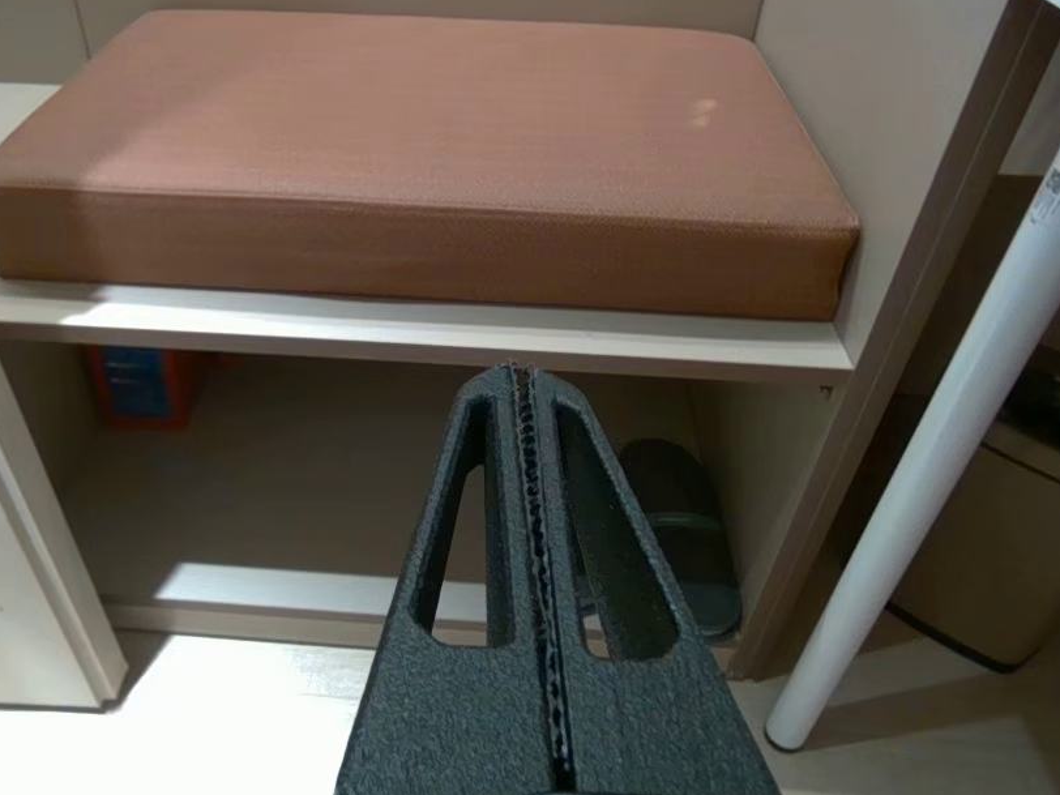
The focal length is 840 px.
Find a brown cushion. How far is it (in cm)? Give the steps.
Position in the image: (432, 150)
Opposite edges: (9, 136), (836, 180)
Size in pixels = sqrt((836 - 9)^2 + (180 - 136)^2) = 828 px
Real size ≈ 65.8 cm
Depth = focal length * real size / size in pixels = 840 * 65.8 / 828 = 66.8 cm
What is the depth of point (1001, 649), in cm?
88.3
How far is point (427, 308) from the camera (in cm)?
67.0
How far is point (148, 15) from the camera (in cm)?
90.8
